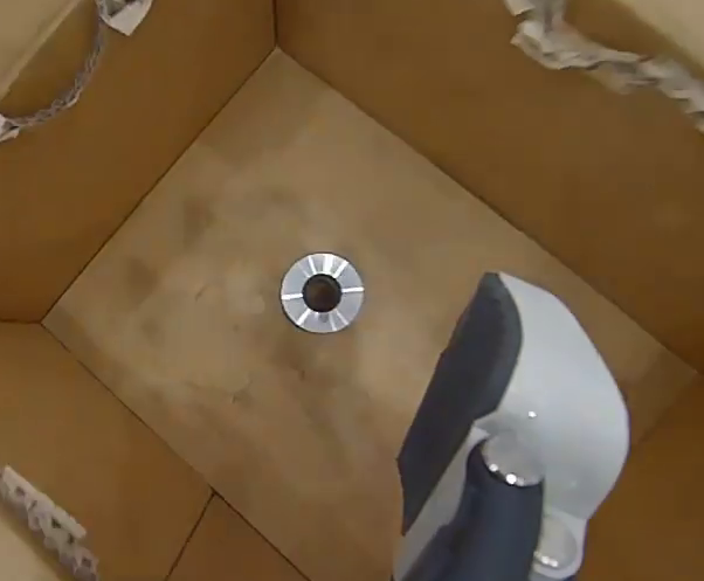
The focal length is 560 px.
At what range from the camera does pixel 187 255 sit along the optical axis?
0.320 m

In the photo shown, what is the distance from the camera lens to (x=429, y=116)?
293 millimetres

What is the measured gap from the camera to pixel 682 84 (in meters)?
0.186

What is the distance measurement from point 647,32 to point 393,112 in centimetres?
14.9

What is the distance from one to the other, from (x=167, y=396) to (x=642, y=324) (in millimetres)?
260

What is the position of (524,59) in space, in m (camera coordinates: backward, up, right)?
(-0.214, 0.082, 0.061)

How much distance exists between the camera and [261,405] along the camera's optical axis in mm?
319

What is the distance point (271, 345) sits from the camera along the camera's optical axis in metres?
0.322

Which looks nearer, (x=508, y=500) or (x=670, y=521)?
(x=508, y=500)

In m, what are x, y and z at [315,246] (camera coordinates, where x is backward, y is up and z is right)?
(-0.328, 0.024, -0.022)

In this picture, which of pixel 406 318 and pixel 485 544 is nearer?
pixel 485 544

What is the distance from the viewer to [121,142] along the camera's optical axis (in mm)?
248

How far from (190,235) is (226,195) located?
0.032 m

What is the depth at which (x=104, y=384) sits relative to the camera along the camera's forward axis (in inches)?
12.18

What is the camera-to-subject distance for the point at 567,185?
271mm

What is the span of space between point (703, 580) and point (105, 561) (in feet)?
0.711

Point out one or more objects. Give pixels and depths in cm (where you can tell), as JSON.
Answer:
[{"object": "small metal ring", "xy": [319, 291]}, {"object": "open cardboard box", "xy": [437, 26], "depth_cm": 22.7}]

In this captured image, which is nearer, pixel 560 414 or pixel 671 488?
pixel 560 414
